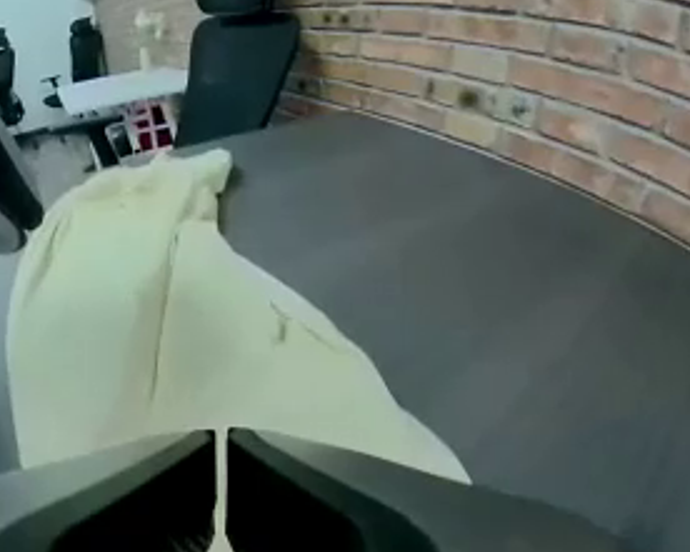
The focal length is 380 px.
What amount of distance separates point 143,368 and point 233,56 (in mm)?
951

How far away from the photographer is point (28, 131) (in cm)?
263.1

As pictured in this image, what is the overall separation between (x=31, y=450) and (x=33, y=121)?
417.1cm

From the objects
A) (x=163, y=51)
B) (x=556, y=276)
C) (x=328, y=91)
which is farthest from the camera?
(x=163, y=51)

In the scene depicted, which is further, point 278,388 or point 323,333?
point 323,333

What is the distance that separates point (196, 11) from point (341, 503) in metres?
1.708

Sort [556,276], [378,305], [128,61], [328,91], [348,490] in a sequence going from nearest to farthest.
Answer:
[348,490], [378,305], [556,276], [328,91], [128,61]

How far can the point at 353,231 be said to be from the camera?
440 millimetres

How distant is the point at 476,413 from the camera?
0.878 feet

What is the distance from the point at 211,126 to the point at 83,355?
90.2 cm

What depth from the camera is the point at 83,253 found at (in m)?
0.343

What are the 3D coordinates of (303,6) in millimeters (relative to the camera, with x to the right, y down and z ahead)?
(-68, -694, 844)

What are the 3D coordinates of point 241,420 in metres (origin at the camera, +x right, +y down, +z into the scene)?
(-0.062, 0.093, 0.226)

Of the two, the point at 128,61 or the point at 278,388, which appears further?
the point at 128,61

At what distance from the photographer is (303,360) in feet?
0.866

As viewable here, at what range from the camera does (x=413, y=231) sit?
1.485ft

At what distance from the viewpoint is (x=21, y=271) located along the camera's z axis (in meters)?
0.315

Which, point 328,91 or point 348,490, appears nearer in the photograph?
point 348,490

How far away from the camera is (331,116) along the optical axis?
2.724 ft

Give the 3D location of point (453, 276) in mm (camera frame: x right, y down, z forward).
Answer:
(109, 1, 390)

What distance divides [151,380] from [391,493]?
22.2cm

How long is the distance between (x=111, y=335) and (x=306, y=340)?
0.523 ft

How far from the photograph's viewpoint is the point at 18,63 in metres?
2.364
